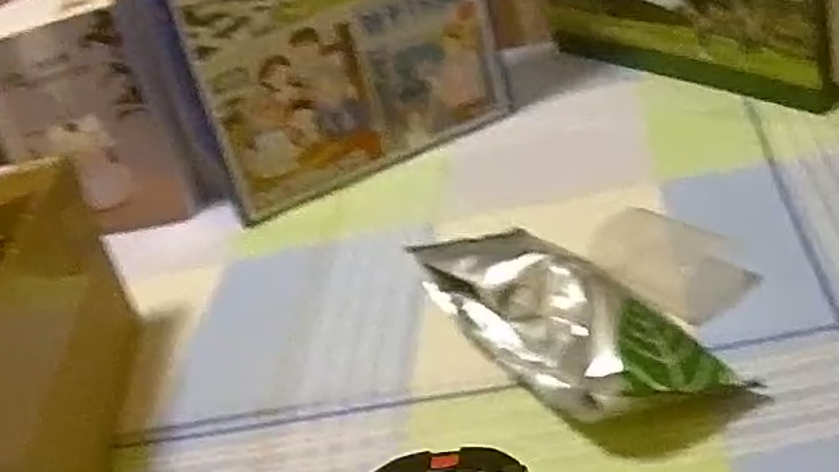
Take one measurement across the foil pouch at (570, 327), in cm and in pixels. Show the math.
True size ≈ 6.7 cm
Edges: (527, 388), (608, 275)
Size in pixels = √((608 − 527)² + (388 − 275)²) = 139 px
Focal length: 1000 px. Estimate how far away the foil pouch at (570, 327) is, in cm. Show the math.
Depth = focal length × true size ÷ size in pixels = 1000 × 6.7 ÷ 139 = 48.2 cm
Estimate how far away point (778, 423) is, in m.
0.427
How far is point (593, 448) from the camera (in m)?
0.445
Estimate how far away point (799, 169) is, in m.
0.590
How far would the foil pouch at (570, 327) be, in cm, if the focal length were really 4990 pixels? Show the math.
Depth = focal length × true size ÷ size in pixels = 4990 × 6.7 ÷ 139 = 240.5 cm
